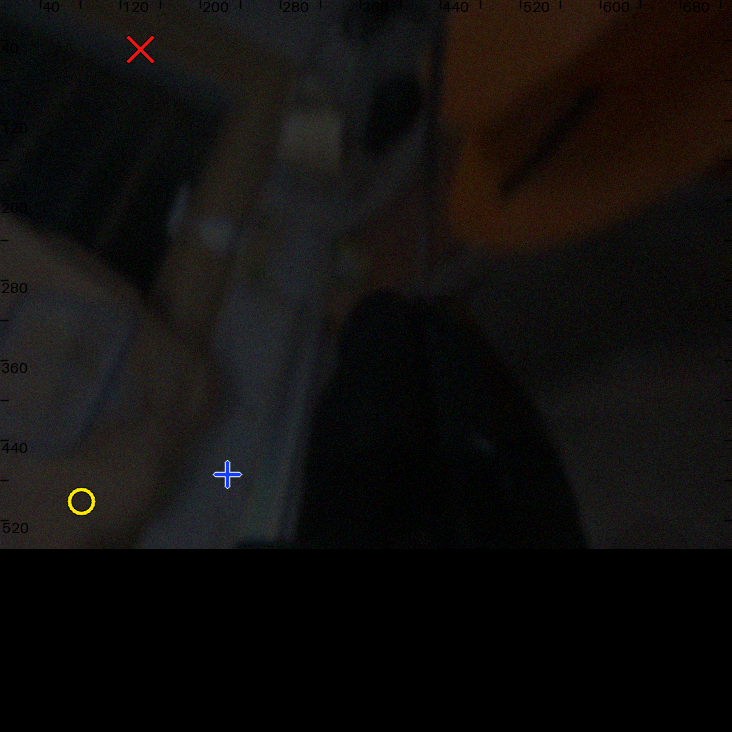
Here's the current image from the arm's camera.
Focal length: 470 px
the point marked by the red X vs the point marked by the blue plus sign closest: The point marked by the blue plus sign.
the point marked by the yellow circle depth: 37cm.
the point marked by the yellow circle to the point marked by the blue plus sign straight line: 12cm.
